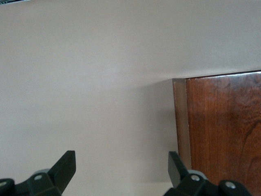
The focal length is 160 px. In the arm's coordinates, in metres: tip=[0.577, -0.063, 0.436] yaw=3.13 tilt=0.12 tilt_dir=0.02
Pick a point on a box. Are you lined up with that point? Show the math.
Box: pixel (224, 131)
Going straight down, the gripper lands at: (142, 105)
Offset right in the picture ≈ 0.204 m
Offset up in the picture ≈ -0.036 m
Picture right, in the arm's axes = (cos(yaw), sin(yaw)) = (cos(3.13), sin(3.13)) = (-1.000, 0.012)
Picture up, in the arm's axes = (-sin(yaw), cos(yaw)) = (-0.012, -1.000)
Move = offset right · picture right + offset up · picture up = 0.204 · (-1.000, 0.012) + (-0.036) · (-0.012, -1.000) = (-0.204, 0.038) m
Target = tip + move = (0.577, -0.063) + (-0.204, 0.038) = (0.373, -0.025) m
Distance to move = √((-0.204)² + 0.038²) = 0.208 m
Lined up (within 0.02 m)? 0.208 ≥ 0.02, so no
